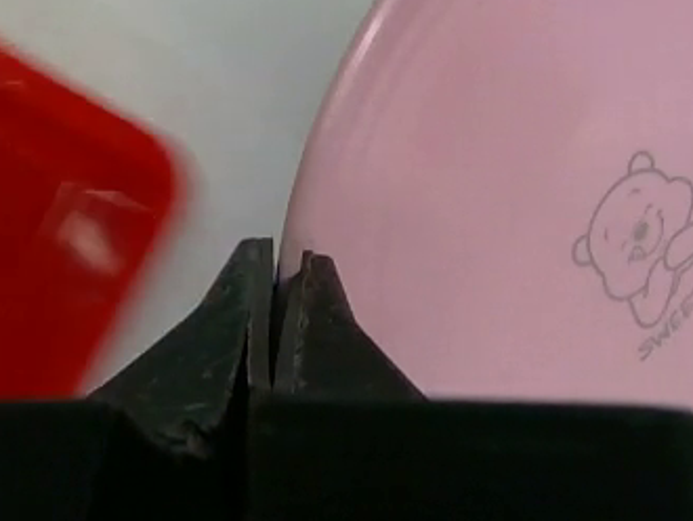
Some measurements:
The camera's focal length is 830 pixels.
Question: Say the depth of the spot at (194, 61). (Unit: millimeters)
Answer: 358 millimeters.

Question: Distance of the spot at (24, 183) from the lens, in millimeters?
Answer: 322 millimeters.

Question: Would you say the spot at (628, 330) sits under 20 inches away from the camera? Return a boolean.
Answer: True

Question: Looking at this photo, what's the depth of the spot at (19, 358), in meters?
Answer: 0.304 meters.

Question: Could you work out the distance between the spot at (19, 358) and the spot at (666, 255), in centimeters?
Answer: 22.6 centimeters.

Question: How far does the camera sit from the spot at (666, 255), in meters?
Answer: 0.194 meters.

